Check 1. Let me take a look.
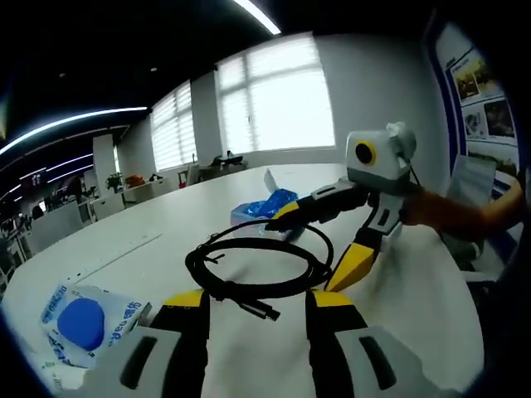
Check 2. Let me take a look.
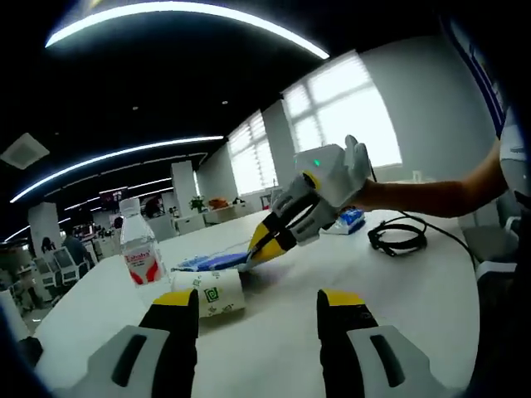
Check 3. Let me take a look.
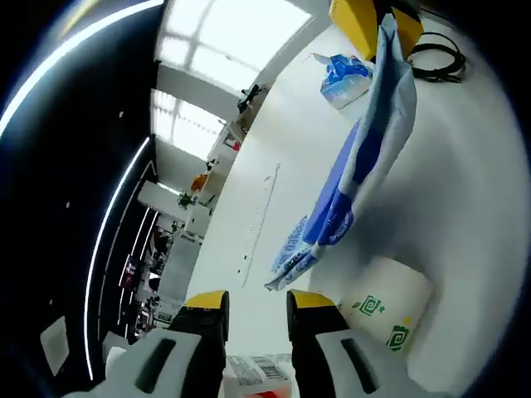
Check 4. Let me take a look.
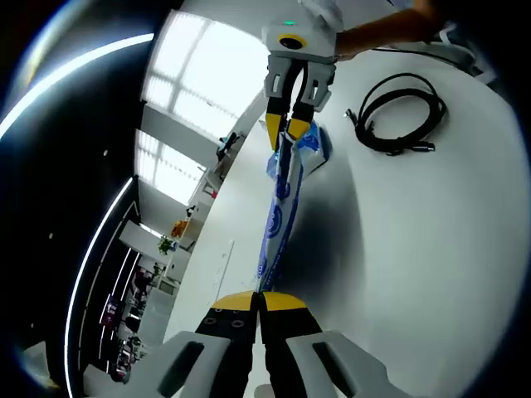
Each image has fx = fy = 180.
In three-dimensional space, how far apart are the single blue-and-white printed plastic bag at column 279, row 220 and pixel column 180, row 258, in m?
3.39 m or so.
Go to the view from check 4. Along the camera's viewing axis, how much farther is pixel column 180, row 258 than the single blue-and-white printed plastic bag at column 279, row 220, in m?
It's 2.86 m farther away.
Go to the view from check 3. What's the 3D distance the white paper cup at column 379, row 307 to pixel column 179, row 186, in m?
~6.41 m
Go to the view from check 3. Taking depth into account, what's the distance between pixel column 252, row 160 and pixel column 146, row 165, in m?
5.31 m
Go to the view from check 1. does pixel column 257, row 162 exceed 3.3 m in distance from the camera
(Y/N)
N
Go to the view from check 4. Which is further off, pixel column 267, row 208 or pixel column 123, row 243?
Pixel column 123, row 243 is the farther one.
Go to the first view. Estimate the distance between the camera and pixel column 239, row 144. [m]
Roughly 2.70 m from the viewpoint.
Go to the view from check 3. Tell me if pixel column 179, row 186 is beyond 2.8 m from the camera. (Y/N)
Y
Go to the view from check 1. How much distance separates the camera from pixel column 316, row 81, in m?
Pixel column 316, row 81 sits about 1.78 m away.
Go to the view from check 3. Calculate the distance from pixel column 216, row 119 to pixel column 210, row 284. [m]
It's about 3.44 m.
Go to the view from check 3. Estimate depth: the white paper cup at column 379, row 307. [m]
It's about 0.11 m away.
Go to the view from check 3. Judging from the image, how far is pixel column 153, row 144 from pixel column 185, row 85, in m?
Roughly 2.83 m in a straight line.
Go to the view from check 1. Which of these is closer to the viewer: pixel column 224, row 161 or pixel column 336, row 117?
Closer: pixel column 336, row 117
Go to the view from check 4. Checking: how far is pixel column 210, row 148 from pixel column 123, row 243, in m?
Best guess: 4.25 m.
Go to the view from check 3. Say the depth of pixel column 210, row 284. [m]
Pixel column 210, row 284 sits about 0.52 m away.
